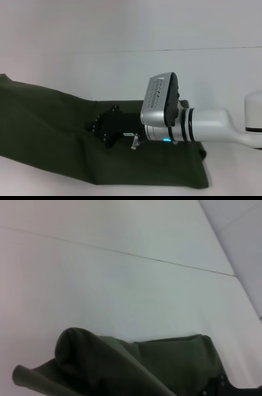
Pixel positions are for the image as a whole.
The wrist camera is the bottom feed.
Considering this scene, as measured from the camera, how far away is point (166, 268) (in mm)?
655

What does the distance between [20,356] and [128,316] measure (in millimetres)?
214

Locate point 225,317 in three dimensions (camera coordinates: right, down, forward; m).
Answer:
(0.287, 0.054, 0.739)

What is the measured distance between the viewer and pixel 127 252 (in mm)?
571

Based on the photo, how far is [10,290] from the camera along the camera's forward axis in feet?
1.157

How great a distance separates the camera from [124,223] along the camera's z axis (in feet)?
2.045

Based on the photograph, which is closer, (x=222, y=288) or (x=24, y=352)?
(x=24, y=352)

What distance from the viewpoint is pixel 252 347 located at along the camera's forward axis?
29.93 inches

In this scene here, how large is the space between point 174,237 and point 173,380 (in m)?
0.473

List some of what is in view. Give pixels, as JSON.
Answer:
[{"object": "shirt", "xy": [103, 364]}]

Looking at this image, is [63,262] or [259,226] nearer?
[63,262]

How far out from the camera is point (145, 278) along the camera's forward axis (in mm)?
572

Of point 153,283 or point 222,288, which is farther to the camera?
point 222,288

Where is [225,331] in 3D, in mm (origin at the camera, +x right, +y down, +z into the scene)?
(270, 89, 699)

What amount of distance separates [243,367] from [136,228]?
0.463 meters

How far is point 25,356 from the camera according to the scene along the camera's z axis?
32.4cm

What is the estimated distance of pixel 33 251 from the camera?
0.408 metres

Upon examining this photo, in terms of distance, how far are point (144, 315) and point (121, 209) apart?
0.991 feet
